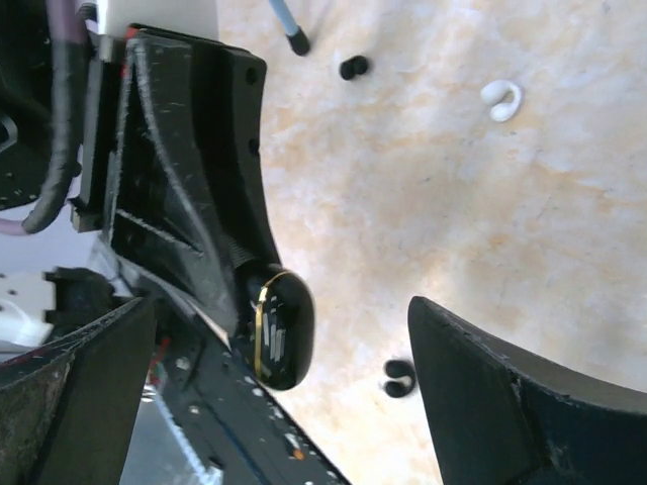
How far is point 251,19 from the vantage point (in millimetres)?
540

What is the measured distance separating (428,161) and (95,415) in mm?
289

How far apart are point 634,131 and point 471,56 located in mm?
124

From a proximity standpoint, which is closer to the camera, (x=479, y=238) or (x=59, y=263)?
(x=479, y=238)

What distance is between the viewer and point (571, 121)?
0.273 m

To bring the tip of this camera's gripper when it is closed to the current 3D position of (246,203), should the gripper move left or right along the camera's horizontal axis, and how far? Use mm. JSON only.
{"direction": "left", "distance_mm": 22}

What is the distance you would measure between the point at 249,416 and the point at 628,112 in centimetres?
37.7

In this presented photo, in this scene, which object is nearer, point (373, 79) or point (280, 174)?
point (373, 79)

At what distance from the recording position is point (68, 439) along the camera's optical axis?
0.281 feet

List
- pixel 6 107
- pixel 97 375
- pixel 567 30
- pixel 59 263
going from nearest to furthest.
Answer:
pixel 97 375, pixel 6 107, pixel 567 30, pixel 59 263

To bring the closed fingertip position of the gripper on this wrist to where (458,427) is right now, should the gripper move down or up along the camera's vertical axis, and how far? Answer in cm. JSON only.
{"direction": "down", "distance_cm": 2.4}

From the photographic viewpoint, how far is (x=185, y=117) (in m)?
0.176

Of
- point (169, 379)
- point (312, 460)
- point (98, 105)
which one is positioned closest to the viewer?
point (98, 105)

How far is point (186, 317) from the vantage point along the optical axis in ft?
1.681

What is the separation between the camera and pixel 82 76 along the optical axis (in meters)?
0.177

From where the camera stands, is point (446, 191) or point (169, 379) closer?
point (446, 191)

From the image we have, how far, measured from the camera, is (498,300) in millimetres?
282

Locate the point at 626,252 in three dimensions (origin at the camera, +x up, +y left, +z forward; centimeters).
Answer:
(-0.5, -16.1, 24.3)

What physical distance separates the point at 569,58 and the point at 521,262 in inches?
5.12

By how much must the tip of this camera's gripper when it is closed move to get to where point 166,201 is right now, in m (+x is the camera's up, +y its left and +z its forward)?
(0.040, 0.056, 0.043)

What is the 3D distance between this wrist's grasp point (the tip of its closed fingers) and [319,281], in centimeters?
23.9

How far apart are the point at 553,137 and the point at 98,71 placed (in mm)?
256

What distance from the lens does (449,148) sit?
12.80 inches

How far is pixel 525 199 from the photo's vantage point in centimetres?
28.3

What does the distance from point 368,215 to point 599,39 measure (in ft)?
0.612

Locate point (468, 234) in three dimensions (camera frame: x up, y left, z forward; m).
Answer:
(0.005, -0.098, 0.303)

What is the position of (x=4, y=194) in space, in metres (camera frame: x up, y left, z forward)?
(0.029, 0.195, 0.252)
